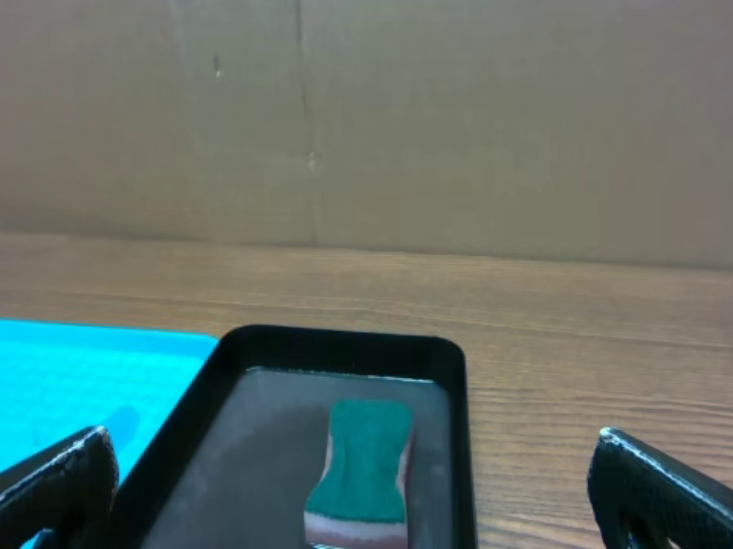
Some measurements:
What's the 3D distance the surface at (550, 147) to the surface at (151, 284)? -> 47.0 centimetres
Need depth of the surface at (550, 147) from the camera. -> 54.4 centimetres
Which would the camera see as farther away: the surface at (712, 237) or the surface at (715, 471)? -> The surface at (712, 237)
